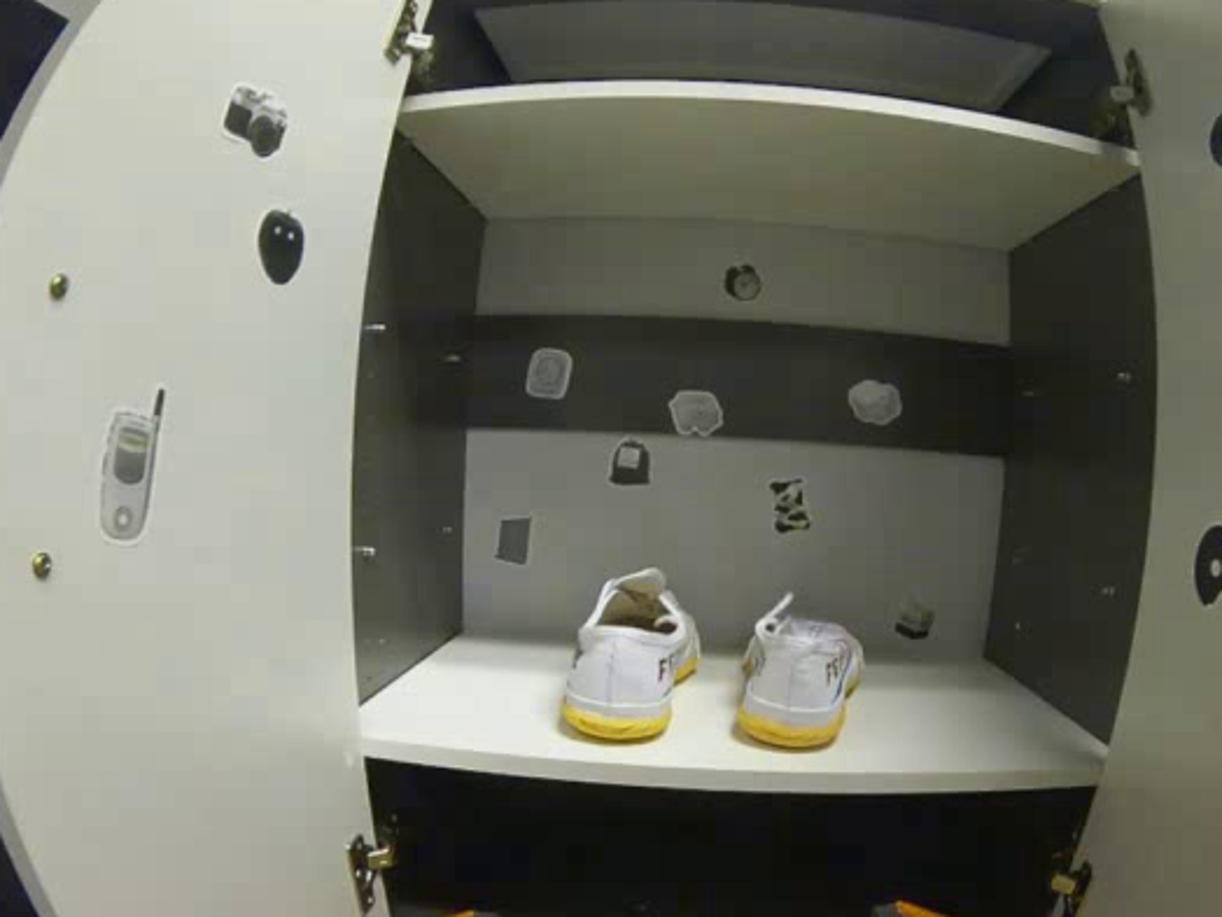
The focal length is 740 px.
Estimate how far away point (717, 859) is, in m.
0.59
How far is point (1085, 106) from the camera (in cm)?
38.8
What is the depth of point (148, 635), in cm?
22.9
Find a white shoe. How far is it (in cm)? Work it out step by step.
Position in the image: (642, 638)
Opposite edges: (579, 630), (681, 682)
Size in the image = √((681 - 579)² + (682 - 630)²) = 114 px
Physical size ≈ 7.2 cm
Depth = focal length · physical size / size in the image = 740 · 7.2 / 114 = 46.7 cm
